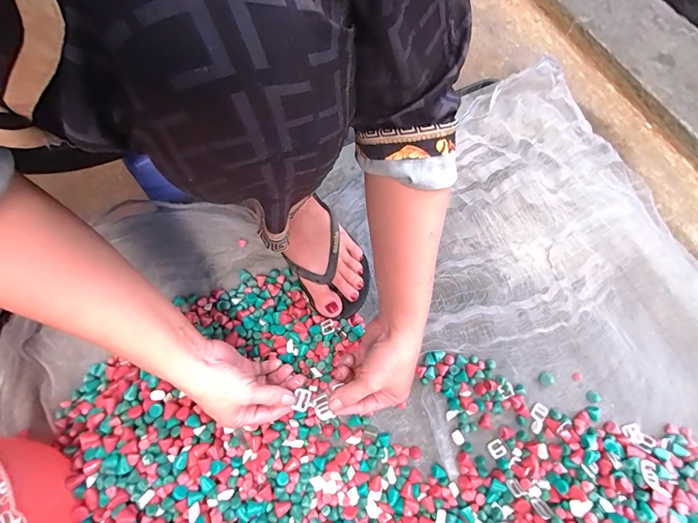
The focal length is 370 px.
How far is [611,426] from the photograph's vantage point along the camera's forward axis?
1.395 feet

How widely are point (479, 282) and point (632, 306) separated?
201 millimetres

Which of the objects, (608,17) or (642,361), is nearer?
(642,361)

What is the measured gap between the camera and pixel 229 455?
420 mm

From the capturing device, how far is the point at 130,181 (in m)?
0.745

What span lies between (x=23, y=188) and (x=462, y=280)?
0.449 m

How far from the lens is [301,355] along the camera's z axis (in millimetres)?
463

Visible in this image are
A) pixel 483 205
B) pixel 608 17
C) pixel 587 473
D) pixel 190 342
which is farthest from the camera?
pixel 608 17

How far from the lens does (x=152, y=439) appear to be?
15.73 inches

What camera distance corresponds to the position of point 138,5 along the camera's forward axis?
0.131 meters

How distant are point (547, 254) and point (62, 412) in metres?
0.634

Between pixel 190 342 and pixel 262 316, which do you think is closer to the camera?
pixel 190 342

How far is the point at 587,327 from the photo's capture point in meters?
0.461

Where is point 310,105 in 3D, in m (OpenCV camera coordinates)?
(-0.019, -0.080, 0.188)

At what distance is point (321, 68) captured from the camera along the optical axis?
0.175 metres

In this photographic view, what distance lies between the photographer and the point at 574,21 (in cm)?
81.6

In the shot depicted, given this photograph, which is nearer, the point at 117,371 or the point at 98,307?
the point at 98,307

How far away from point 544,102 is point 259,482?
0.679 m

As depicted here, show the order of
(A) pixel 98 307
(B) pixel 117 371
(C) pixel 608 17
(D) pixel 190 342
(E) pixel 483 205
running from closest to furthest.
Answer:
(A) pixel 98 307, (D) pixel 190 342, (B) pixel 117 371, (E) pixel 483 205, (C) pixel 608 17

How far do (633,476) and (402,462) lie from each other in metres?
0.249

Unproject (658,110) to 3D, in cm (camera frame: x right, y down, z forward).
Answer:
(62.6, -30.7, 73.1)

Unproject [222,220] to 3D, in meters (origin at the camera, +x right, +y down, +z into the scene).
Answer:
(-0.175, -0.058, 0.515)

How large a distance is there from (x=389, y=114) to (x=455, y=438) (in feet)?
1.218
